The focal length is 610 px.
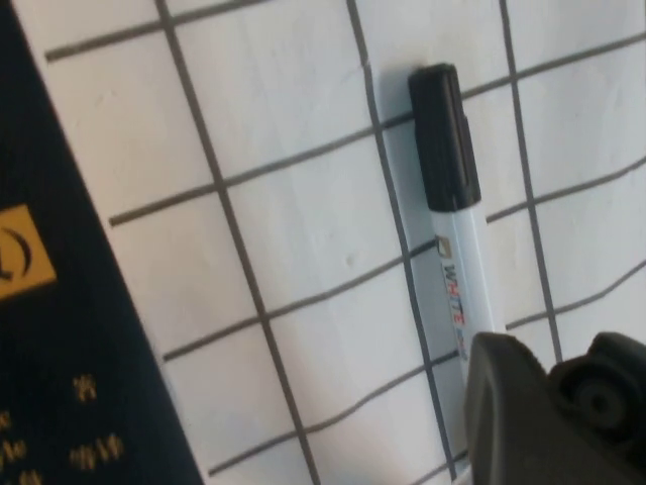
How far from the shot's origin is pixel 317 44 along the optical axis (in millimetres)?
182

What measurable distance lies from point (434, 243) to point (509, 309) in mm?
42

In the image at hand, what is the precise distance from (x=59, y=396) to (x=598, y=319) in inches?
7.62

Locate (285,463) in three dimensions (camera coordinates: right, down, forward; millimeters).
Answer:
(-13, 71, 205)

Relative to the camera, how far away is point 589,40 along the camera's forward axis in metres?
0.212

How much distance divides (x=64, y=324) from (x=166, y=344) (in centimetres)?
4.7

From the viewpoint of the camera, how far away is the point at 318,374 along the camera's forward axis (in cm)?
20.2

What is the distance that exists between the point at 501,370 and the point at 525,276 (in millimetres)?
138

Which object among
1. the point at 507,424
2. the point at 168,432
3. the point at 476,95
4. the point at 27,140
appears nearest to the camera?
the point at 507,424

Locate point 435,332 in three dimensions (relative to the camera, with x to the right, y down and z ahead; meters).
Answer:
(0.039, 0.029, 0.215)

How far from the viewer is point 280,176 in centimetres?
18.5

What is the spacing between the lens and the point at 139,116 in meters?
0.168

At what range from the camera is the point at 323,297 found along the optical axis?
19.7 centimetres

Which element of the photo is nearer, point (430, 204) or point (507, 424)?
point (507, 424)

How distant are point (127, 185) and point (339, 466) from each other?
118 mm

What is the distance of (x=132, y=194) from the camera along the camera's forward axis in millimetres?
170

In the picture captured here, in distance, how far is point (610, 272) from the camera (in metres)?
0.237

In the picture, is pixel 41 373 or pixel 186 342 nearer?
pixel 41 373

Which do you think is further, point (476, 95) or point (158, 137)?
point (476, 95)

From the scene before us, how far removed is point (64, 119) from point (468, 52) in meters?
0.124

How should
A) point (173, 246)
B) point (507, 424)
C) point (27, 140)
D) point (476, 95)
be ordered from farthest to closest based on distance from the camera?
point (476, 95), point (173, 246), point (27, 140), point (507, 424)

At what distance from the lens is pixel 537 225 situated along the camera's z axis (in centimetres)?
22.1

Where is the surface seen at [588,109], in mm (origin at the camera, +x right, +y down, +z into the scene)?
(93, -49, 218)
